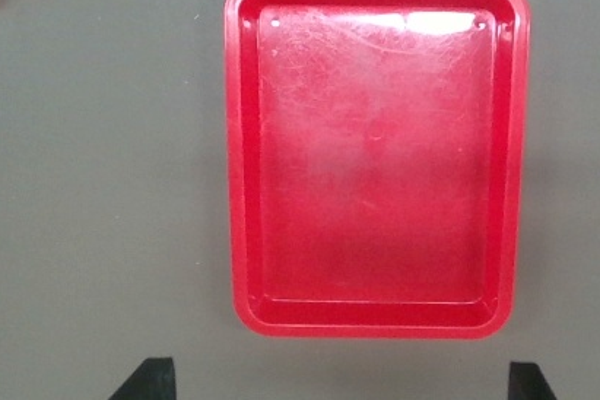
**Question:** What's the left-right, up-down, front-back correction to get the jaws on the red tray at pixel (375, 89) in inches? Roughly is fine. Answer in a sentence.
**Answer:** In the end effector's own frame, reaching the red tray at pixel (375, 89) takes a move of 0 inches to the right, 4 inches up and 15 inches forward.

